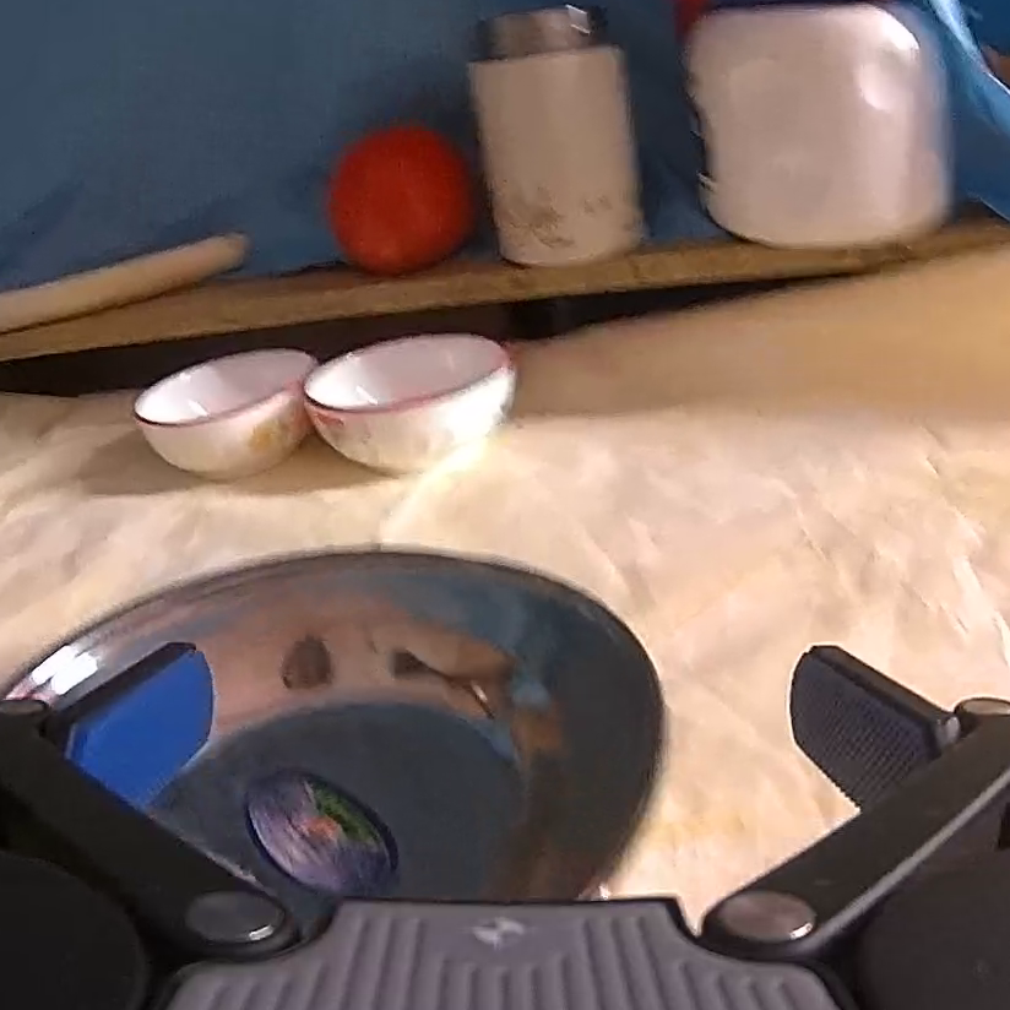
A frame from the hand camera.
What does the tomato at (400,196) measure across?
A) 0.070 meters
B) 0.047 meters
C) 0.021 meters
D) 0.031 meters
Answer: A) 0.070 meters
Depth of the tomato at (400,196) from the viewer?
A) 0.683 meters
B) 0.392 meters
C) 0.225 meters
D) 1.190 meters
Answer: B) 0.392 meters
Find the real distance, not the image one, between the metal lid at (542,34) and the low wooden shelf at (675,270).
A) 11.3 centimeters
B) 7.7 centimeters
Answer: A) 11.3 centimeters
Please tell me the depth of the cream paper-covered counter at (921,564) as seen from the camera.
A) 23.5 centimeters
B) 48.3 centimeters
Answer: A) 23.5 centimeters
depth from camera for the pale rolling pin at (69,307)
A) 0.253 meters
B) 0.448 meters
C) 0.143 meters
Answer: B) 0.448 meters
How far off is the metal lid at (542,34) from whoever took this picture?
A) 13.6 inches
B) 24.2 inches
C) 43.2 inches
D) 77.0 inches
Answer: A) 13.6 inches
